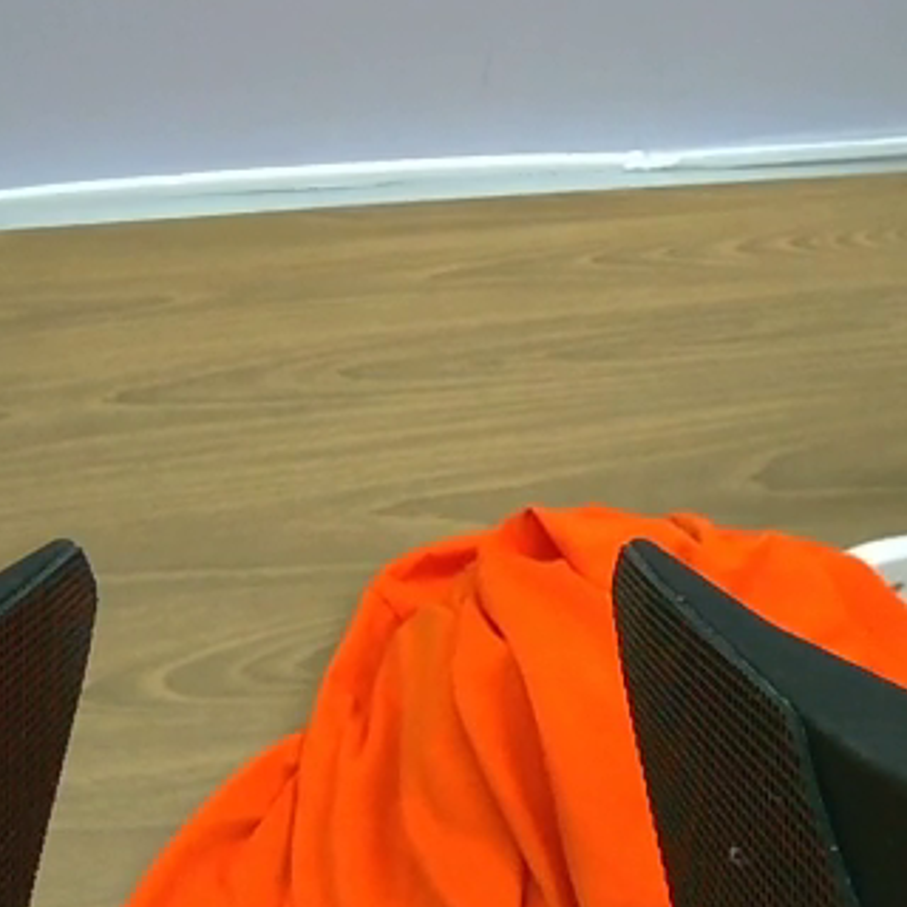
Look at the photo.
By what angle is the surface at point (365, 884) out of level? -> 15°.
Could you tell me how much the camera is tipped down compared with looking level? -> 50°.
